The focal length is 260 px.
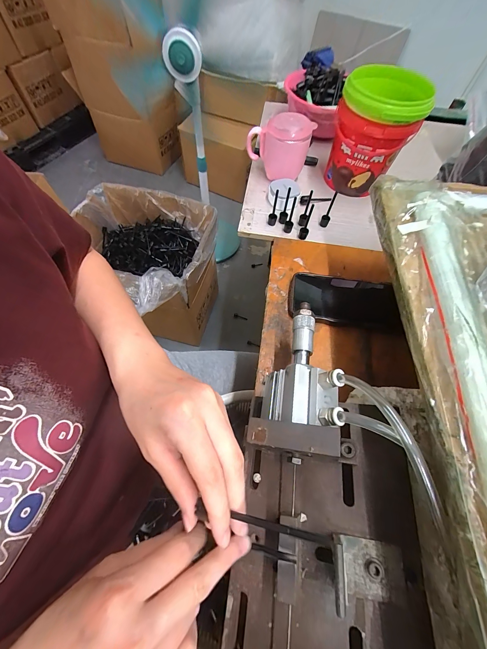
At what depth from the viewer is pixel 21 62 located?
4.912 ft

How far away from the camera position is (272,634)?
0.643ft

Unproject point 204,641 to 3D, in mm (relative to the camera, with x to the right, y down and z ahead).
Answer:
(-52, 422, 343)

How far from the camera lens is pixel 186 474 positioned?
18.2cm

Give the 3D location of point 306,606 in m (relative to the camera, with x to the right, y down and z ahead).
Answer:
(0.049, 0.217, 0.199)

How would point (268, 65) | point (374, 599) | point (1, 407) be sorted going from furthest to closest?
point (268, 65), point (374, 599), point (1, 407)

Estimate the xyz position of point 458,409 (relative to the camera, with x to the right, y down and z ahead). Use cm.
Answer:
(14.1, 5.6, 17.0)

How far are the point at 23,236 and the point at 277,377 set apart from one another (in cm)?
22.2

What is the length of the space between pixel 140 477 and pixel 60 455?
0.136 metres

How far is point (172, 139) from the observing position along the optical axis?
1.508 meters

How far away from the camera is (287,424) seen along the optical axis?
204 millimetres

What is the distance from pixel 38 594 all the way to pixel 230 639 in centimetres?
14.7

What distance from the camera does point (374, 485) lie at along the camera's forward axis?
0.749ft

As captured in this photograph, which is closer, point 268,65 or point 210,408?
point 210,408

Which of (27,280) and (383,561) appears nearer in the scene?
(27,280)

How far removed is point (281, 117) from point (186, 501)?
56.8cm

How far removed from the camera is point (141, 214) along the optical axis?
3.253 feet

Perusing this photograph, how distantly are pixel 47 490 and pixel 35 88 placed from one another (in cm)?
241.1

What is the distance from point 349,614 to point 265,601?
0.063 metres

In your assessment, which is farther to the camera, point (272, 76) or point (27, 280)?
point (272, 76)

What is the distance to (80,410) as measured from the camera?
0.633 feet

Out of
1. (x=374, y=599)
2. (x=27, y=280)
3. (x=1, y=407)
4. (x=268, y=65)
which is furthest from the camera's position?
(x=268, y=65)

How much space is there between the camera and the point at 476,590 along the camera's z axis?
134 mm
